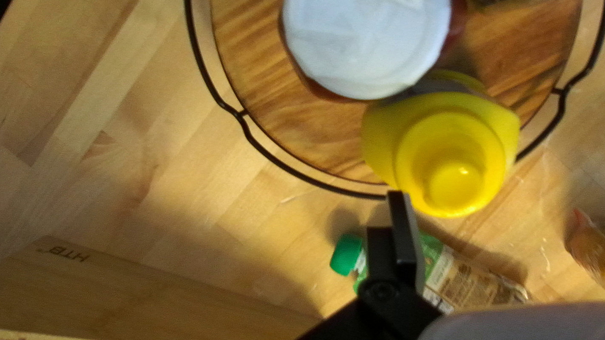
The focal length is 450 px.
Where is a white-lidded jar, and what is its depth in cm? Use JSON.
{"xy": [368, 17], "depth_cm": 13.5}
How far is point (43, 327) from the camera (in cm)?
29.0
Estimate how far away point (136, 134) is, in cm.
34.2
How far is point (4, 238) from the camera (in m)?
0.38
